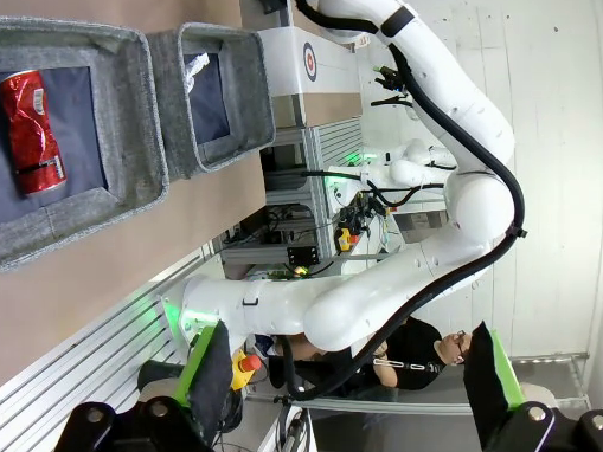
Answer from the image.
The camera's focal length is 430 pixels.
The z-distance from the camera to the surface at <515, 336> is 3.43 m.
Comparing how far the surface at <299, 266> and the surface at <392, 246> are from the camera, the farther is the surface at <392, 246>.
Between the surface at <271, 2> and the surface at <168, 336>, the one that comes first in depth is the surface at <168, 336>.
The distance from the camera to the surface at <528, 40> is 2.68 m.
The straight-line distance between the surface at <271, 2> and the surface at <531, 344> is 3.57 m.
